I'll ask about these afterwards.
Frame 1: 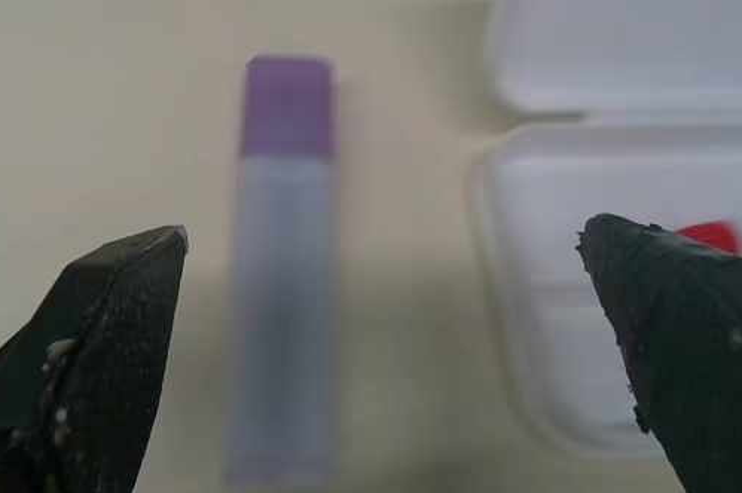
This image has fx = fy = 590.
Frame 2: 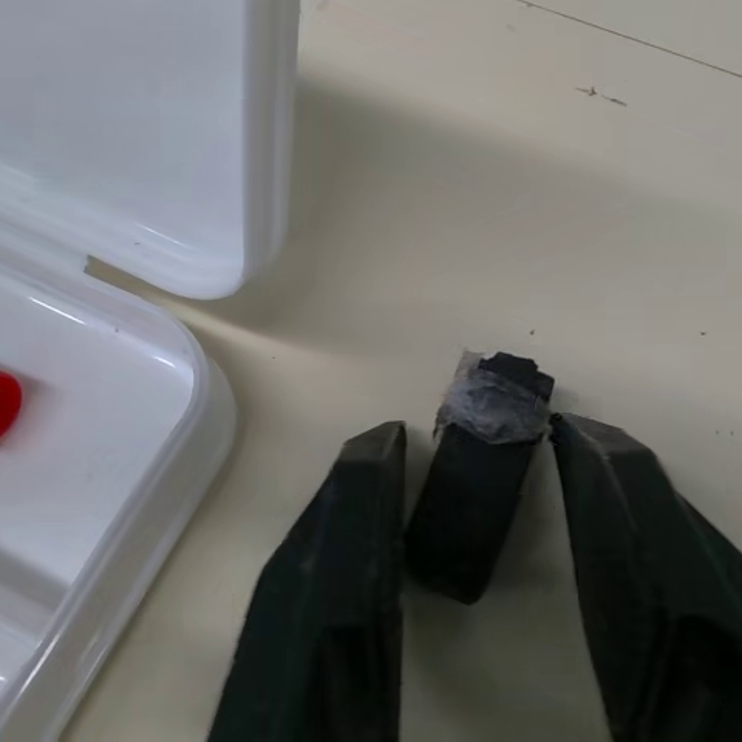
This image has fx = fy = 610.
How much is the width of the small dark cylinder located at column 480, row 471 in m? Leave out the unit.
0.015

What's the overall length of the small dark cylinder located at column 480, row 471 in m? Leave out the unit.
0.041

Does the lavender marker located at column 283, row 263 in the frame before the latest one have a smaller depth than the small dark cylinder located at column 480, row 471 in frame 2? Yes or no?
no

